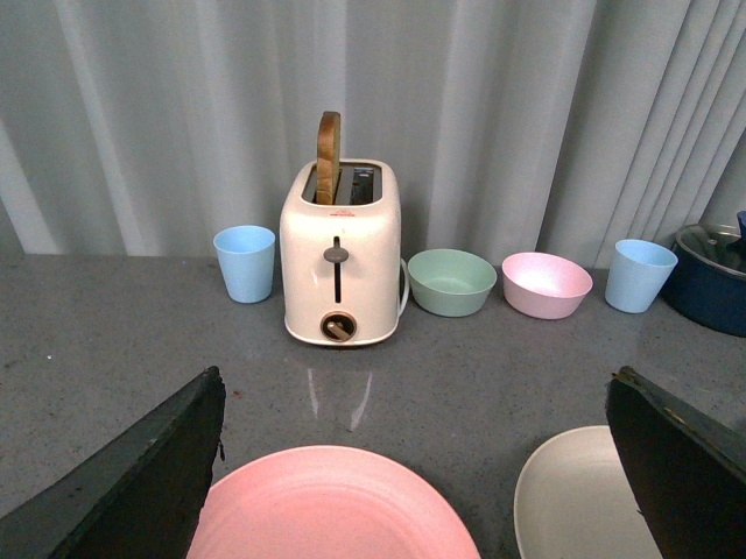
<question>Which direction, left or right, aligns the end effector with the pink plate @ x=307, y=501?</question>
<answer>left</answer>
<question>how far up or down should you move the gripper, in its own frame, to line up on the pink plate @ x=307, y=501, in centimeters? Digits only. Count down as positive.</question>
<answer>27.6</answer>
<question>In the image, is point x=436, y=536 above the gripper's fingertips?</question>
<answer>no</answer>
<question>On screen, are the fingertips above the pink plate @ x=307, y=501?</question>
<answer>yes</answer>
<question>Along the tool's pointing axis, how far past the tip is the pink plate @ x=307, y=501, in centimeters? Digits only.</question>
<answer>16.5</answer>
